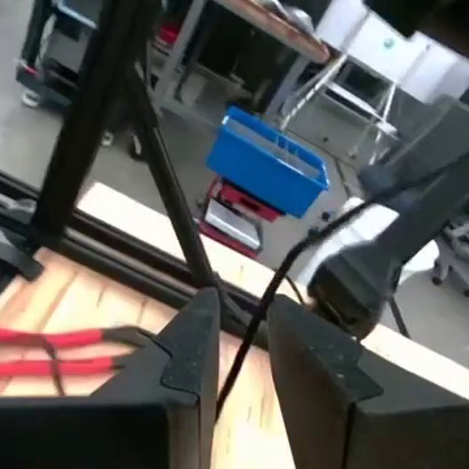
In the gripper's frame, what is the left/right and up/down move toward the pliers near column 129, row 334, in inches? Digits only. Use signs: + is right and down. -3.6, 7.7
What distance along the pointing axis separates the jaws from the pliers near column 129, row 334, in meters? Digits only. 0.282
